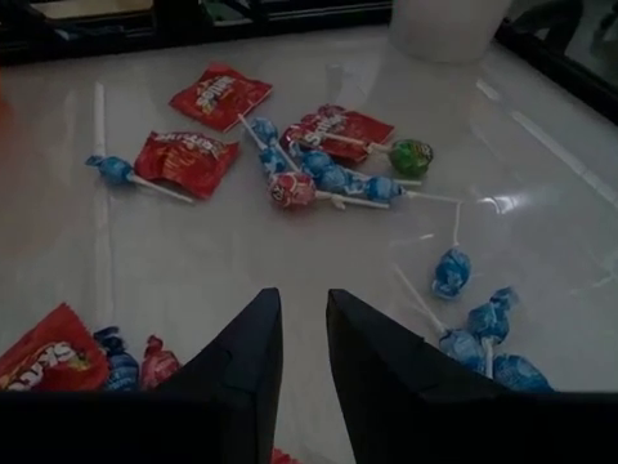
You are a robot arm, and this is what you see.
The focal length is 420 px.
the on-screen vertical direction for getting the red packet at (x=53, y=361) to the small red candy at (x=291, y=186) is up
The blue-wrapped lollipop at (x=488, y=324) is the target; the vertical direction the small red candy needs to travel in the image is down.
The side of the image the blue-wrapped lollipop must move toward to reach the red packet is the left.
For the red packet to get to the small red candy, it must be dragged across the image to the right.
